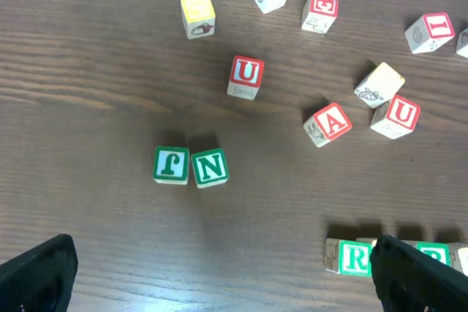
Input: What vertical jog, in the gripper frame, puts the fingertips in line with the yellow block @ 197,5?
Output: For the arm to point straight at the yellow block @ 197,5, its up/down shift in the gripper's frame is 6.8 cm up.
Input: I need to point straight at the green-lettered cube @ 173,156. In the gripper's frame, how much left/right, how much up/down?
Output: Move the gripper 4.2 cm to the left and 5.4 cm down.
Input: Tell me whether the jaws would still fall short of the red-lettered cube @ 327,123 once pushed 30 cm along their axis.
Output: No.
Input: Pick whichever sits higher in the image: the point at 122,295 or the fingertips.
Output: In the image, the fingertips appear higher than the point at 122,295.
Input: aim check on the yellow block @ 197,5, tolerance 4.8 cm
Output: No.
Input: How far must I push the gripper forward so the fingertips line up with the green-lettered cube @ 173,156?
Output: 16.6 cm along the approach axis.
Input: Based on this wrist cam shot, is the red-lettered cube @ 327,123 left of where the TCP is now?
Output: No.
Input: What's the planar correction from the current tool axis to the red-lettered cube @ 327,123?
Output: The alignment correction needed for the red-lettered cube @ 327,123 in the tool frame is 10.3 cm to the right and 3.4 cm down.
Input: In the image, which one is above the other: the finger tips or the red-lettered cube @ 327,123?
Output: The red-lettered cube @ 327,123 appears above the finger tips in the image.
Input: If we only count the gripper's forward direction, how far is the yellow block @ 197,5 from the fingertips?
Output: Looks like 26.6 cm.
